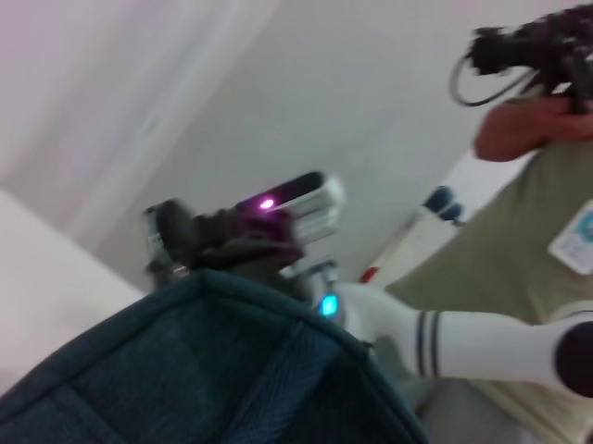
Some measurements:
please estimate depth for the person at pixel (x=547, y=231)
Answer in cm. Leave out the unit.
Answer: 80.7
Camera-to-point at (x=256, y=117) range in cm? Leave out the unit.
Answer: 149.1
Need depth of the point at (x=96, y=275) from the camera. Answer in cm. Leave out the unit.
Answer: 73.3
